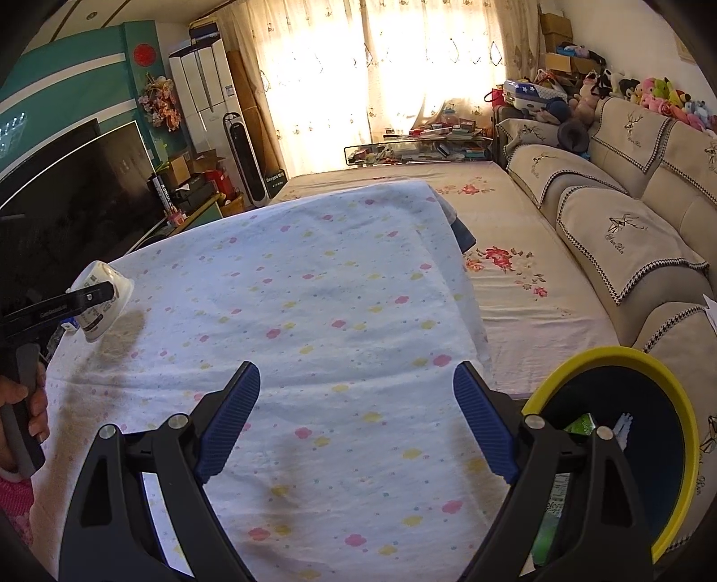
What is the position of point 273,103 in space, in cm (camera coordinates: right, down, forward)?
(-81.5, -186.4, 214.9)

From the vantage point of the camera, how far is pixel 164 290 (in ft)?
0.917

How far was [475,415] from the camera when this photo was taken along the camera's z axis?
8.7 cm

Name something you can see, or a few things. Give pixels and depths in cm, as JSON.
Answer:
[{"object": "cloth", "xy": [336, 291], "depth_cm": 22.2}]

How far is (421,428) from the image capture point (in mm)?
132

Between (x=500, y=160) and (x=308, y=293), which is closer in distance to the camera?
(x=308, y=293)

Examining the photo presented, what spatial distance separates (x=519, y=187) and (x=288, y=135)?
84.69 inches

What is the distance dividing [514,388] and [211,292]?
2.360 ft

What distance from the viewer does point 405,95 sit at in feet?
6.657

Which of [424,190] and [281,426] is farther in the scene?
[424,190]

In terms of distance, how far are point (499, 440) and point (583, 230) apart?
1.135m

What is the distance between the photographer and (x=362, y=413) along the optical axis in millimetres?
144

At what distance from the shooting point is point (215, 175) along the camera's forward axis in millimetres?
1911

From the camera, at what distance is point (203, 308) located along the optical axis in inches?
9.42

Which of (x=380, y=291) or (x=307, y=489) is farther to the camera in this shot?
(x=380, y=291)

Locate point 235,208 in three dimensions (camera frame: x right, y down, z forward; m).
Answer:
(-1.023, -0.718, 2.106)

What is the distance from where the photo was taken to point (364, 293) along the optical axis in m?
0.214

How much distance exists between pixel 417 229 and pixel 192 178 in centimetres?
214.8
